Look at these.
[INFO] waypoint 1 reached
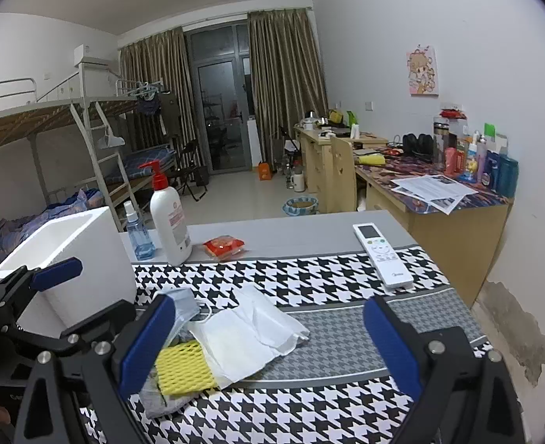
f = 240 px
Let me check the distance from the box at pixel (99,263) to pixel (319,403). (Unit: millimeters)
316 mm
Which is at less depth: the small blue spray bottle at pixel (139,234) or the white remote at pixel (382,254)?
The white remote
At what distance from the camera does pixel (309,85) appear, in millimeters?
3280 mm
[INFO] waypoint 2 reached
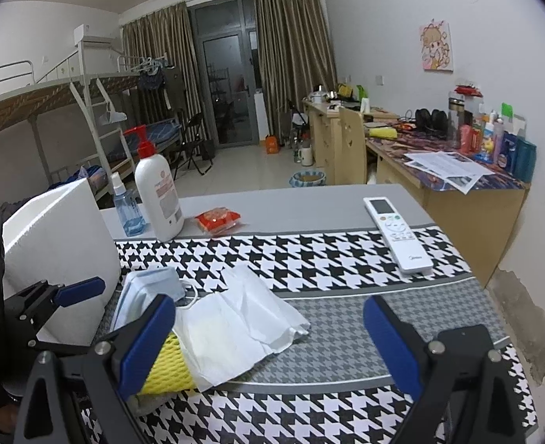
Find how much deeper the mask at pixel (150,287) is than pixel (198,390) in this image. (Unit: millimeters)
35 mm
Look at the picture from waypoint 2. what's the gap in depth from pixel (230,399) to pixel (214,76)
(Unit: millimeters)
3137 mm
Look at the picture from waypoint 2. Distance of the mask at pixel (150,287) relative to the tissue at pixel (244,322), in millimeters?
100 mm
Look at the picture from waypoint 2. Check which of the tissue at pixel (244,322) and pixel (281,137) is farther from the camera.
Pixel (281,137)
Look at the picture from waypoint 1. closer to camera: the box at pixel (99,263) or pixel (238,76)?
The box at pixel (99,263)
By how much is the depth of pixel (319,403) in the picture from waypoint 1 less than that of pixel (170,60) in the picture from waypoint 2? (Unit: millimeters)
2745 mm
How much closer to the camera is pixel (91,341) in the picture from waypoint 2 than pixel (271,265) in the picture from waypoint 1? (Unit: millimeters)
193 mm
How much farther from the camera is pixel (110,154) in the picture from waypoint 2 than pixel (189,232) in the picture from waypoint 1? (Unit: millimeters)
2062 mm
